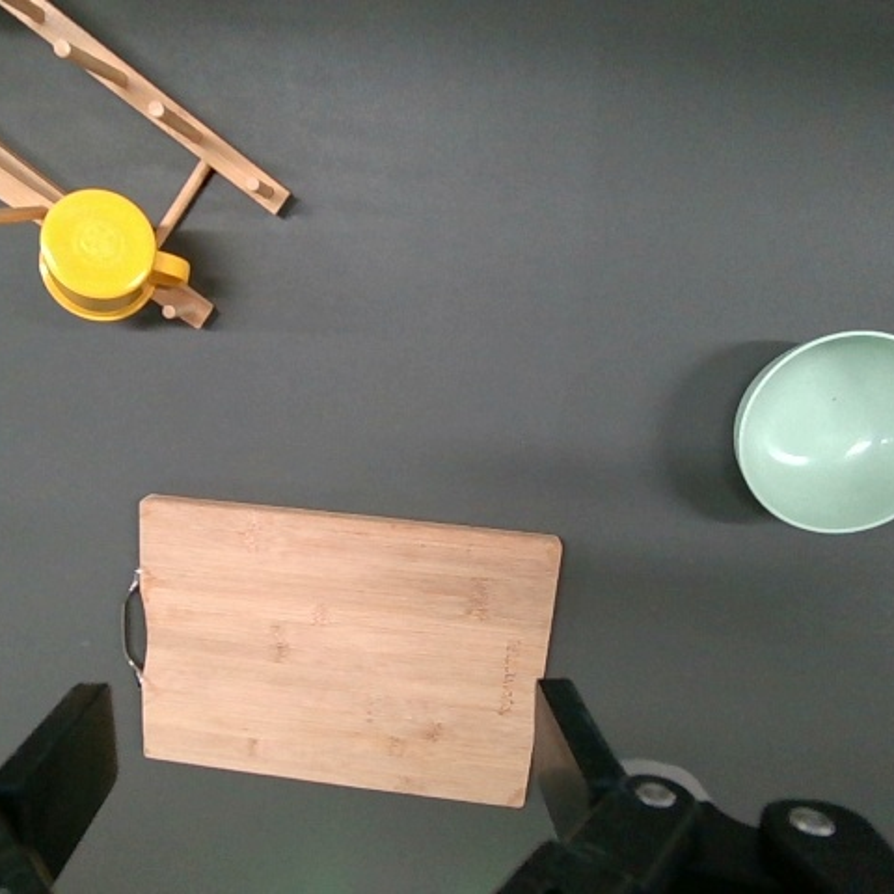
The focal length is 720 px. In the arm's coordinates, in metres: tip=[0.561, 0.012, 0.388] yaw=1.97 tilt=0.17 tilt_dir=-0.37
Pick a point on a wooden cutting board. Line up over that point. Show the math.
Wooden cutting board: pixel (343, 650)
Going straight down, the gripper lands at: (419, 430)
Error right in the image: about -0.061 m
Error up in the image: about -0.178 m
Image right, in the arm's axes = (cos(yaw), sin(yaw)) = (cos(1.97), sin(1.97)) = (-0.389, 0.921)
Image up, in the arm's axes = (-sin(yaw), cos(yaw)) = (-0.921, -0.389)
Move = error right * image right + error up * image up = -0.061 * (-0.389, 0.921) + (-0.178) * (-0.921, -0.389) = (0.188, 0.013) m
Target = tip + move = (0.561, 0.012) + (0.188, 0.013) = (0.749, 0.025) m
Length of the move = sqrt(0.188^2 + 0.013^2) = 0.188 m
Lined up before moving (within 0.02 m)? 0.188 >= 0.02, so no
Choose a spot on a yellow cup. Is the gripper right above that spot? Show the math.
Yellow cup: pixel (103, 269)
Going straight down, the gripper lands at: (419, 430)
Error right in the image: about -0.186 m
Error up in the image: about 0.118 m
Image right, in the arm's axes = (cos(yaw), sin(yaw)) = (cos(1.97), sin(1.97)) = (-0.389, 0.921)
Image up, in the arm's axes = (-sin(yaw), cos(yaw)) = (-0.921, -0.389)
Move = error right * image right + error up * image up = -0.186 * (-0.389, 0.921) + 0.118 * (-0.921, -0.389) = (-0.036, -0.217) m
Target = tip + move = (0.561, 0.012) + (-0.036, -0.217) = (0.525, -0.205) m
Length of the move = sqrt((-0.036)^2 + (-0.217)^2) = 0.220 m
Lined up (within 0.02 m)? 0.220 >= 0.02, so no
